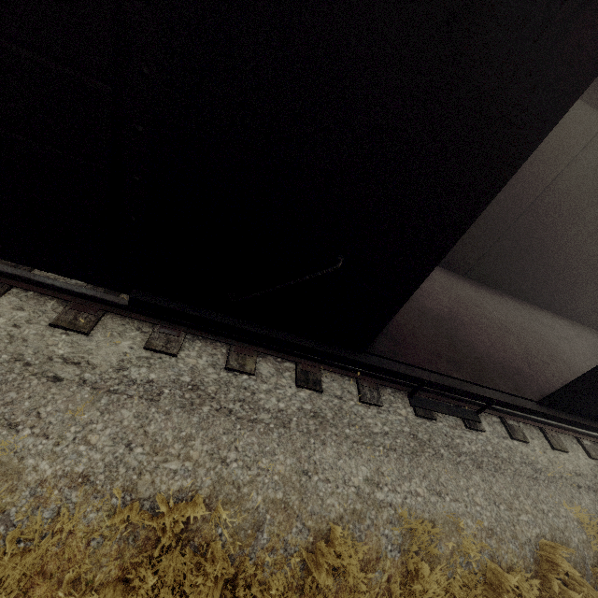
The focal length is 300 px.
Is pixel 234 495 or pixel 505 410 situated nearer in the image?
pixel 234 495

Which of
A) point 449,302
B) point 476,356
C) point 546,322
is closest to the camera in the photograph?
point 476,356

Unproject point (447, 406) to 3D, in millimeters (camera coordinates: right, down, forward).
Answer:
(1880, 1370, 3795)

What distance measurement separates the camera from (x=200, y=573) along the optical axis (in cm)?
260

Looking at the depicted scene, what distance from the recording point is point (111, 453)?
2.96 m

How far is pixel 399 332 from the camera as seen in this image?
4.02 metres

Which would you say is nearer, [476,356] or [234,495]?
[234,495]

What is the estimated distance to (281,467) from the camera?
11.5 feet

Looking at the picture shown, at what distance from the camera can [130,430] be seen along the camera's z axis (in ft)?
10.4

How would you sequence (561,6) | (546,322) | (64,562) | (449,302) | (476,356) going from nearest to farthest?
1. (561,6)
2. (64,562)
3. (476,356)
4. (449,302)
5. (546,322)

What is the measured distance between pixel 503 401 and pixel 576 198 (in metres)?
4.60

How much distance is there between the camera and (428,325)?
4469 millimetres

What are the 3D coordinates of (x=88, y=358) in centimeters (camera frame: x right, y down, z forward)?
(-241, 68, 342)

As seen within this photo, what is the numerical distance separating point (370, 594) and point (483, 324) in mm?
4252

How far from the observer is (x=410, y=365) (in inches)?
142

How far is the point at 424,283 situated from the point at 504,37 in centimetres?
427

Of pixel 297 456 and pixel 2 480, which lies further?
pixel 297 456

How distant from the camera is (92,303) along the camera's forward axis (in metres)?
3.84

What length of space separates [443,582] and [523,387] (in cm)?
267

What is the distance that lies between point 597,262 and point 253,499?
8421 mm

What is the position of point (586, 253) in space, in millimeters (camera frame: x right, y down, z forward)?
(6227, -982, 6480)

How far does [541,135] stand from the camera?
1987mm

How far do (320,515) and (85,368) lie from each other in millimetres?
3125
